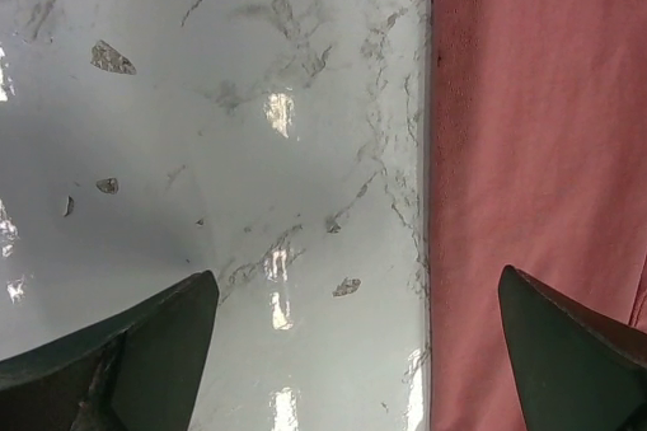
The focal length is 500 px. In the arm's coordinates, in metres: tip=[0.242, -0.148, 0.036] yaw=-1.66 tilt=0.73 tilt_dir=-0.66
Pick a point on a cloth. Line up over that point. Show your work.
Cloth: at (595, 167)
Where the gripper would land: (320, 252)
Offset right in the picture ~ 0.130 m
Offset up in the picture ~ 0.021 m
Picture right, in the arm's axes = (cos(yaw), sin(yaw)) = (cos(-1.66), sin(-1.66)) = (-0.089, -0.996)
Picture up, in the arm's axes = (-sin(yaw), cos(yaw)) = (0.996, -0.089)
Move = offset right * picture right + offset up * picture up = 0.130 * (-0.089, -0.996) + 0.021 * (0.996, -0.089) = (0.009, -0.131) m
New position = tip + move = (0.242, -0.148) + (0.009, -0.131) = (0.251, -0.279) m
Distance to move = sqrt(0.009**2 + (-0.131)**2) = 0.131 m
Already lined up (within 0.02 m)? 0.131 >= 0.02, so no
